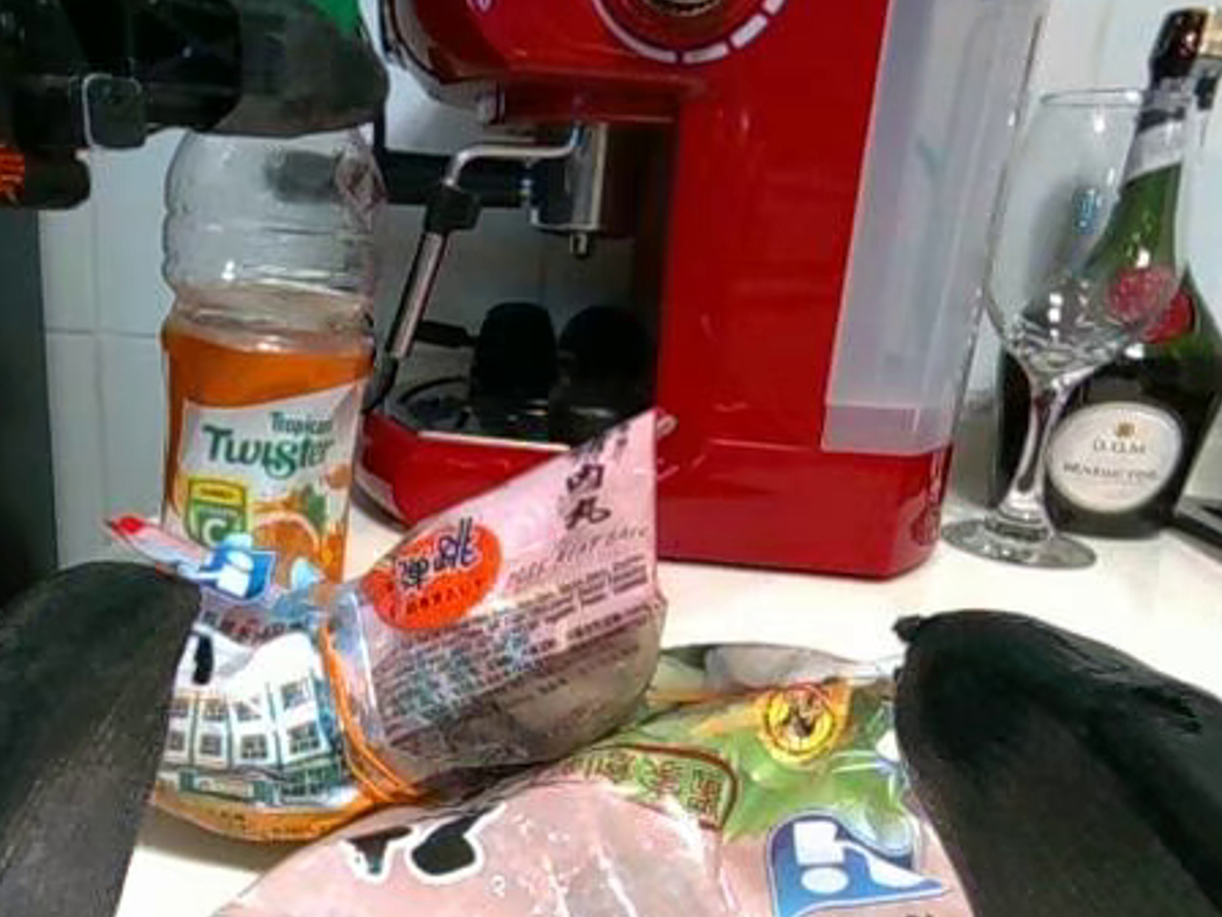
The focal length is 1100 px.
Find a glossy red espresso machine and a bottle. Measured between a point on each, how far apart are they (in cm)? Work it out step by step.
Glossy red espresso machine: at (762, 83), depth ≈ 40.1 cm
Bottle: at (271, 219), depth ≈ 26.0 cm
Offset in the image plane ≈ 18.0 cm
Depth offset = 40.1 - 26.0 = 14.1 cm
Distance = √(offset in the image plane² + depth offset²) = √(18.0² + 14.1²) = 22.9 cm
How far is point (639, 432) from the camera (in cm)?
20.2
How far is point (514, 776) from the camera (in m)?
0.203
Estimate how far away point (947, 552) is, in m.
0.495
